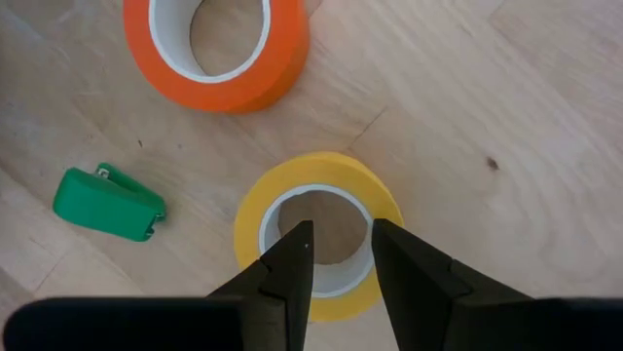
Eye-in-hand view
Relative to the jaws, the side-to-side position of the yellow tape at [263, 211] is 2.6 centimetres to the left.
The fingertips would draw level with the orange tape at [219, 49] after a forward move of 1.9 centimetres.
Measured against the claw, the orange tape at [219, 49] lies left.
The camera sees the yellow tape at [263, 211] at a depth of 10.0 centimetres.
